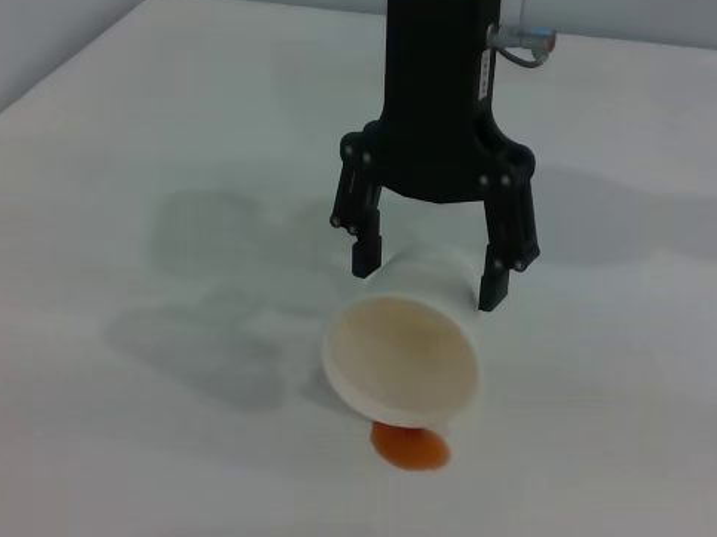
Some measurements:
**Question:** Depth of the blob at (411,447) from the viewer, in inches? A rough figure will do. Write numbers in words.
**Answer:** Seventeen inches

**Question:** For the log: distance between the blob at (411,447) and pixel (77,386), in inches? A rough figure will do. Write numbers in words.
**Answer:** Six inches

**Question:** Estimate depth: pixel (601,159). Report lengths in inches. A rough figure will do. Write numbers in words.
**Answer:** Twenty-seven inches

